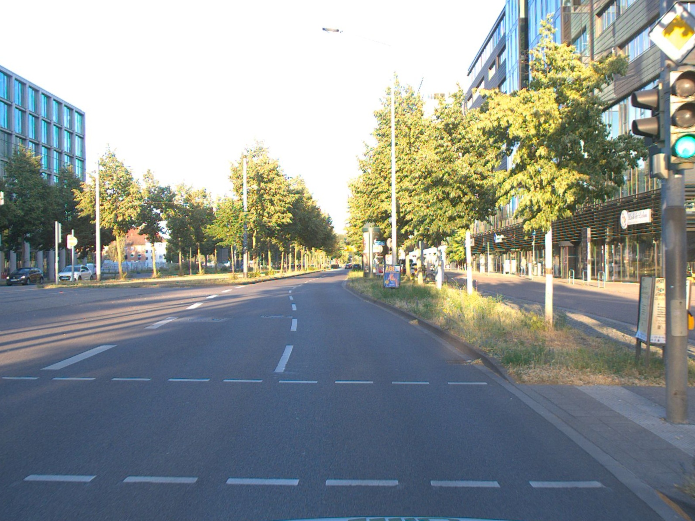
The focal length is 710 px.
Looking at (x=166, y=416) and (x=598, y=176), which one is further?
(x=598, y=176)

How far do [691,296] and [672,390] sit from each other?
196 cm

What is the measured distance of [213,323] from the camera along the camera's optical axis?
17.2 metres

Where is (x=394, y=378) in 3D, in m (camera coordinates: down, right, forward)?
(1.46, 0.61, 9.17)

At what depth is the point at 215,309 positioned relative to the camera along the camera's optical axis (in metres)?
21.5

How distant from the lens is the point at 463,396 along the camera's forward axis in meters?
7.95

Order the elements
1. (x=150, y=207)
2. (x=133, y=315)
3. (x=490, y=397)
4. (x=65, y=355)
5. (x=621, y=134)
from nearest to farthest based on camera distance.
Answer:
(x=490, y=397), (x=65, y=355), (x=621, y=134), (x=133, y=315), (x=150, y=207)

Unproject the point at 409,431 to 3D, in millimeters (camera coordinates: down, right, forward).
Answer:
(1463, 556, 6346)

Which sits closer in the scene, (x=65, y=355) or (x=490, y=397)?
(x=490, y=397)

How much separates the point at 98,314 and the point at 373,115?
22158mm

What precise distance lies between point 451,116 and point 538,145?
30.2ft

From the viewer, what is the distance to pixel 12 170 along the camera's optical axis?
6845cm

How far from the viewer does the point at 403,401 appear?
7642 millimetres

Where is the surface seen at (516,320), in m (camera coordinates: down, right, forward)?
(1.23, 3.66, 15.20)

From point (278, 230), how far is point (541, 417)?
6305cm

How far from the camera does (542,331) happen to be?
12602 mm

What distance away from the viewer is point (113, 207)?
188ft

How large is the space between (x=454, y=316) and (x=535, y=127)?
461cm

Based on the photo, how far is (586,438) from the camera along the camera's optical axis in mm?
6111

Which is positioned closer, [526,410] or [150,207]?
[526,410]

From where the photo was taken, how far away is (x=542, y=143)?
13181 mm

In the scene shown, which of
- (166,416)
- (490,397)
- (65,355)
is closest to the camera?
(166,416)

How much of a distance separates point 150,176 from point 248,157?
16254 millimetres
